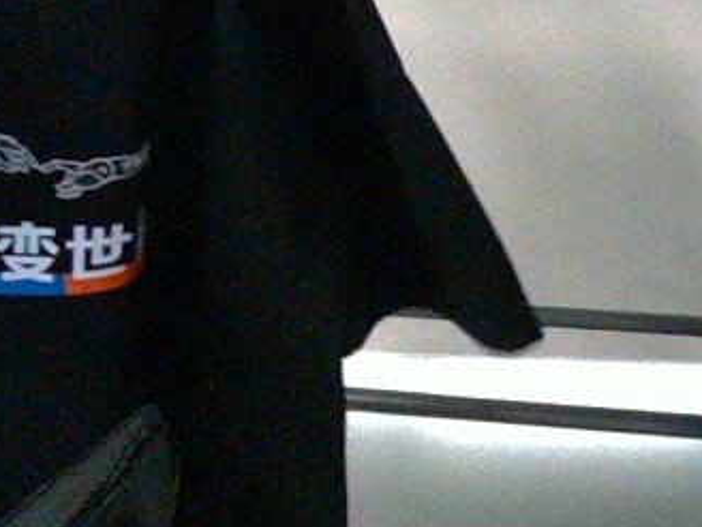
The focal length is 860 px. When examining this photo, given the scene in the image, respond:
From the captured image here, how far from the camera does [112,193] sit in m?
0.379

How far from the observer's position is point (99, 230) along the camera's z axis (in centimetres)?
37.9

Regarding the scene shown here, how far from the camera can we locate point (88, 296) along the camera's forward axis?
0.388 meters

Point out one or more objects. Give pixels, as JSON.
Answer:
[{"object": "low rack bar", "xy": [604, 326]}]

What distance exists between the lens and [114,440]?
9.3 cm

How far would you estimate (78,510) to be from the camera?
82mm

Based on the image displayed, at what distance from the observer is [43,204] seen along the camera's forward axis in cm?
36.9

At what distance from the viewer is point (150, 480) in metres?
0.097

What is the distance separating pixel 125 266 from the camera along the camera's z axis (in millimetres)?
387
